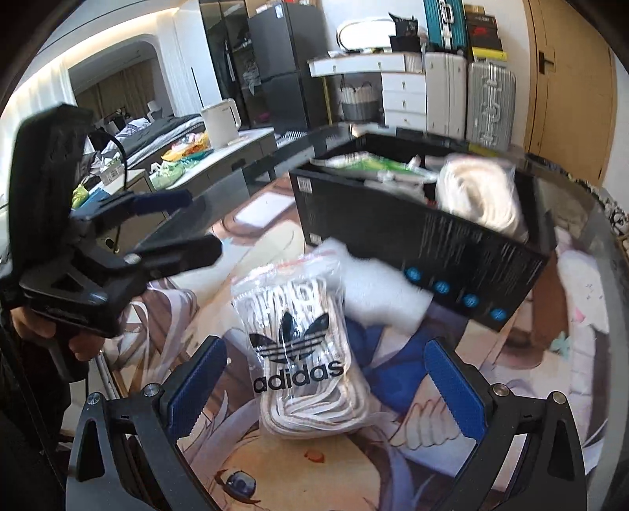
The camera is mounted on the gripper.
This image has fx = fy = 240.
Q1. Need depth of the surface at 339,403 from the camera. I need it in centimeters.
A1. 9.5 cm from the camera.

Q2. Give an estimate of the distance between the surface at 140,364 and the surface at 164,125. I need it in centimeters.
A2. Close to 211.2 cm.

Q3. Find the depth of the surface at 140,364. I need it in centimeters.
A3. Approximately 14.6 cm.

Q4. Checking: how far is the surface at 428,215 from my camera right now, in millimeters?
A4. Its depth is about 119 mm.

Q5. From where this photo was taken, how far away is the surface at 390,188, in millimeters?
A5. It's about 129 mm away.

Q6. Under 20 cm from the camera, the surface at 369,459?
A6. Yes.

